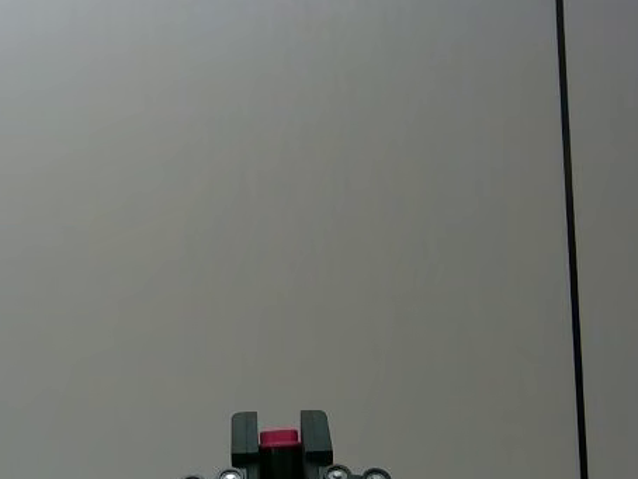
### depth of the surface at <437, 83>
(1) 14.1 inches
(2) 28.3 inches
(1) 14.1 inches

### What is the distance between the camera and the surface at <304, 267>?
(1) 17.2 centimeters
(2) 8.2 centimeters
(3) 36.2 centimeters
(3) 36.2 centimeters

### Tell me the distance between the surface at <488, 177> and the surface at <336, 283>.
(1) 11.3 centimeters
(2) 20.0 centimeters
(1) 11.3 centimeters

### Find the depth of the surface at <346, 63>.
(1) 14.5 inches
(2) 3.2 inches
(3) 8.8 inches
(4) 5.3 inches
(1) 14.5 inches

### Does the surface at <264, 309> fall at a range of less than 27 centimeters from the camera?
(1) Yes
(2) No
(2) No

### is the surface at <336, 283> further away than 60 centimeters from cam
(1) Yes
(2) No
(2) No

